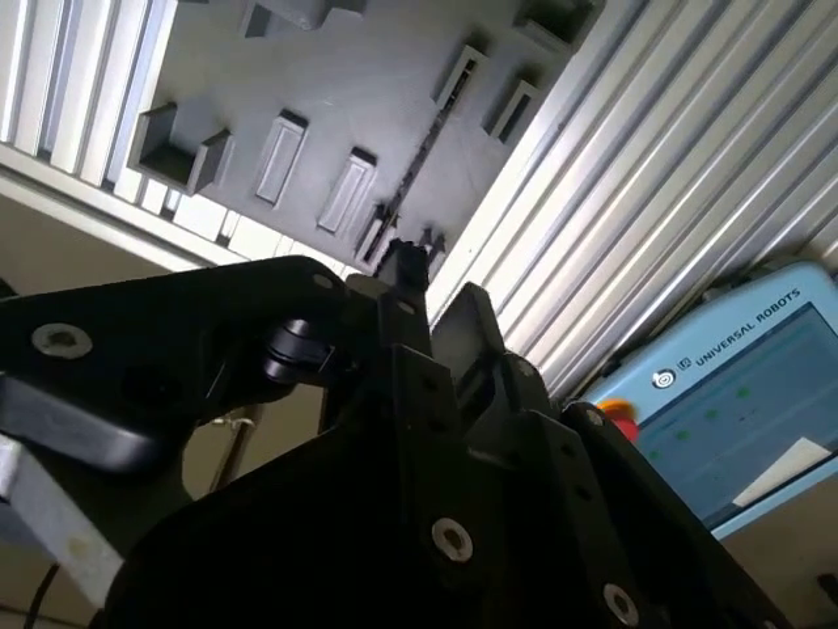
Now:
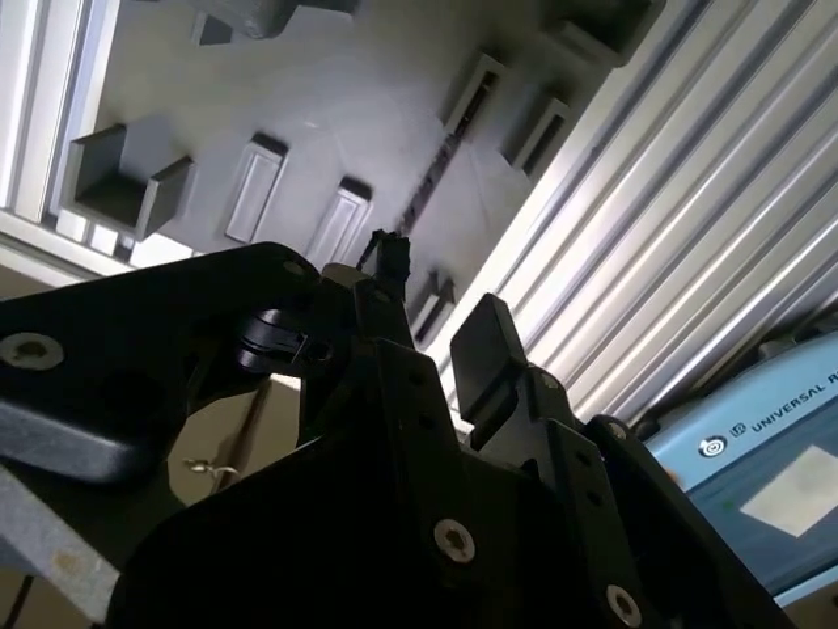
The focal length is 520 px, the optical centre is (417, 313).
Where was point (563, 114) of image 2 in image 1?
[530, 93]
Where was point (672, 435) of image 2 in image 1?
[630, 370]
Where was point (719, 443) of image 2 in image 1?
[669, 376]
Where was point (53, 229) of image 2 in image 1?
[110, 192]
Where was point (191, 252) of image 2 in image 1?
[226, 211]
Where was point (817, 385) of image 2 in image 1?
[748, 324]
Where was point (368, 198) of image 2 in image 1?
[374, 164]
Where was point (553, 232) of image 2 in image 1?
[527, 195]
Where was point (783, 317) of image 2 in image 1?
[727, 266]
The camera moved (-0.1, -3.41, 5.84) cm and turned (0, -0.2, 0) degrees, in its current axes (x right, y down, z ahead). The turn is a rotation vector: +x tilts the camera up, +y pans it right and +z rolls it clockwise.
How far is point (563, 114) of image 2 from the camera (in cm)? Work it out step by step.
In image 1: (530, 93)
Lens distortion: small
Without the rotation = (530, 93) rotated by (0, 0.2, 0) degrees = (532, 93)
Disparity in x = 532 - 563 = -31 px
Pixels from centre = 532 - 417 = 115 px
Depth = (focal length * move right - pixels from centre * move ahead) / disparity = (520 * (-0.1) - 115 * 5.84) / (-31) = (-52 - 671.6) / (-31) = -723.6 / (-31) = 23.3 cm
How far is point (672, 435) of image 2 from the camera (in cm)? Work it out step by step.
In image 1: (630, 370)
Lens distortion: small
Without the rotation = (630, 370) rotated by (0, 0.2, 0) degrees = (632, 370)
Disparity in y = 370 - 435 = -65 px
Pixels from centre = 370 - 313 = 57 px
Depth = (focal length * move down - pixels from centre * move ahead) / disparity = (520 * (-3.41) - 57 * 5.84) / (-65) = (-1773.2 - 332.88) / (-65) = -2106.08 / (-65) = 32.4 cm
